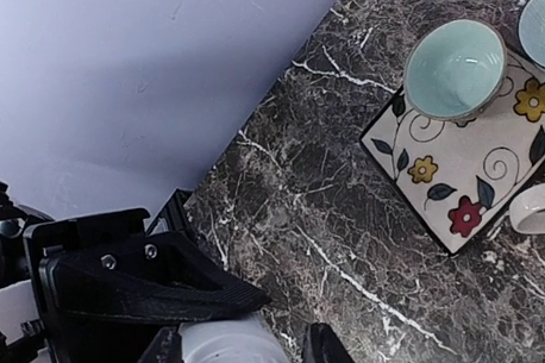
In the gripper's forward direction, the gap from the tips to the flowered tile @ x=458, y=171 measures 273 mm.
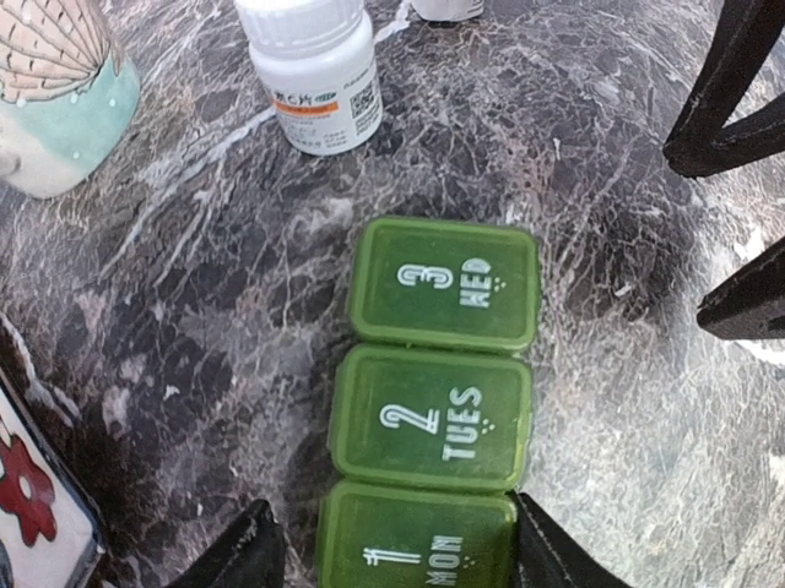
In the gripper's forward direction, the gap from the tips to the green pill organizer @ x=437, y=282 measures 20 mm.
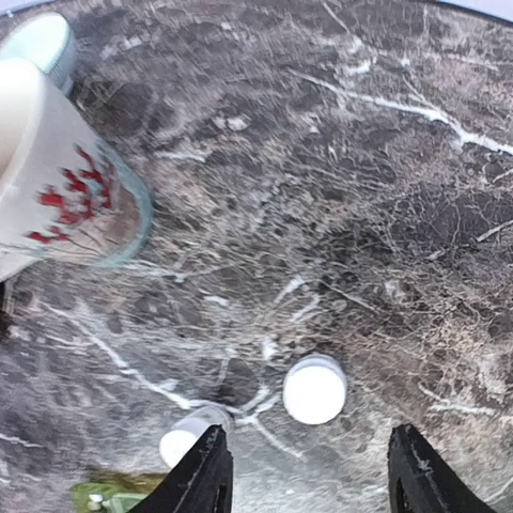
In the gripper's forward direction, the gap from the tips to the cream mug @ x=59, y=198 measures 78 mm.
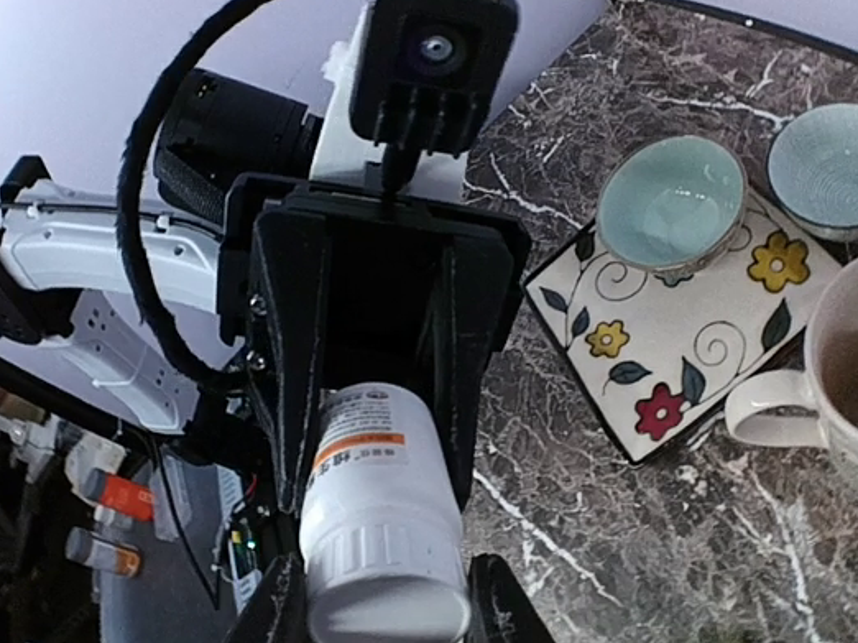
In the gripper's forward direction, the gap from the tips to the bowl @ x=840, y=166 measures 255 mm.
